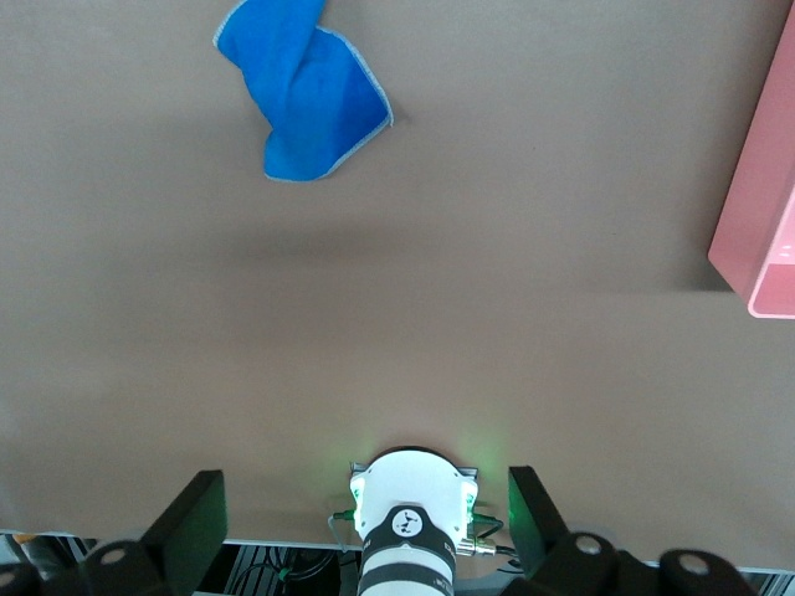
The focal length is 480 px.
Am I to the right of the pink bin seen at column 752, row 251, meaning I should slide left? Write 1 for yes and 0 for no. 0
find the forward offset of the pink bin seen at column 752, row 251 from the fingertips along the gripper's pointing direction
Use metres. 0.273
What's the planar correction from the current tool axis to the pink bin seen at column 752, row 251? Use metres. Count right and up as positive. 0.331, 0.072
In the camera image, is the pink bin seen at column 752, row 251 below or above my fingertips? above
